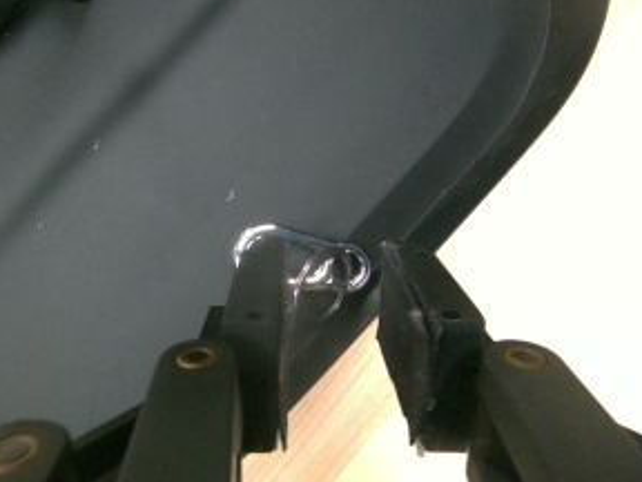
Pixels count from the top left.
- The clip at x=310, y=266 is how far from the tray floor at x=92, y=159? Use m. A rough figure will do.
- I get 0.08 m.
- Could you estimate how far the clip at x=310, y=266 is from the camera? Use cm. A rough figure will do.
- Roughly 17 cm from the viewpoint.
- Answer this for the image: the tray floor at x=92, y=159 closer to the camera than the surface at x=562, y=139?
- yes
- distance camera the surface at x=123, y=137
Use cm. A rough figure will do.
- 16 cm.
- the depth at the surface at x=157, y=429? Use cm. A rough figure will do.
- The camera is 6 cm from the surface at x=157, y=429.
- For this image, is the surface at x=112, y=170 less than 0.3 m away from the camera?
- yes
